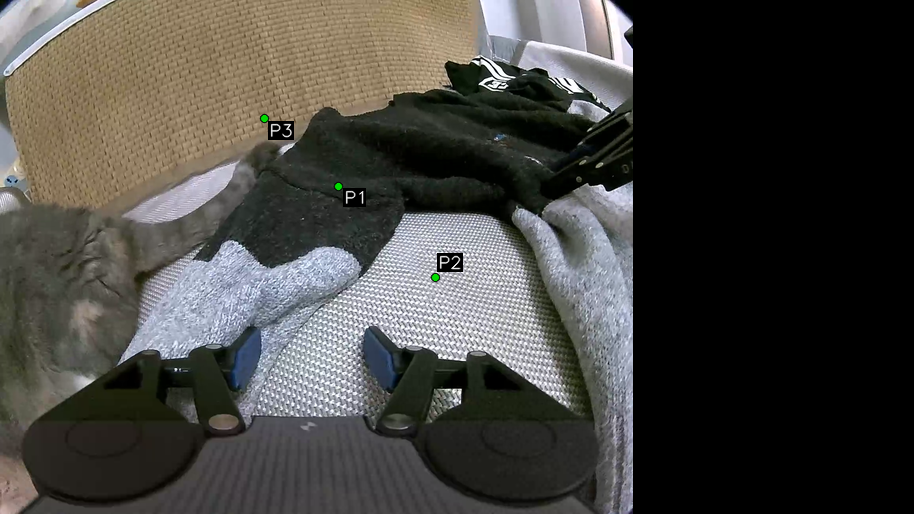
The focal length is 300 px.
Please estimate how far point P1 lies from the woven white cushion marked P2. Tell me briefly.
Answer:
About 13.2 cm apart.
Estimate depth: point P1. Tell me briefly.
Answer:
Depth: 26.8 cm.
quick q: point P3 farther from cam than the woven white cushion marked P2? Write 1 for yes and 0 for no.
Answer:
1
